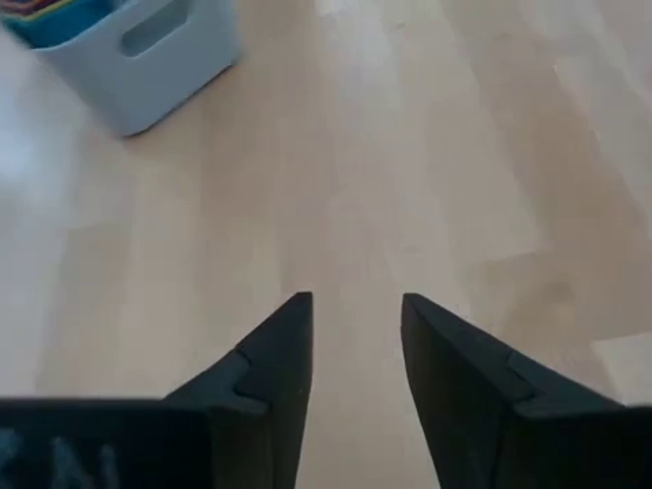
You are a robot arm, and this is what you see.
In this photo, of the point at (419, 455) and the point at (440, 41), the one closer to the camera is the point at (419, 455).
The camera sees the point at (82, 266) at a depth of 27cm.
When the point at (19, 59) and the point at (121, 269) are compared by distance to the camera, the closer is the point at (121, 269).
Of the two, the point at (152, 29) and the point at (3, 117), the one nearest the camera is the point at (152, 29).
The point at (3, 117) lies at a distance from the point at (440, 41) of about 35cm.
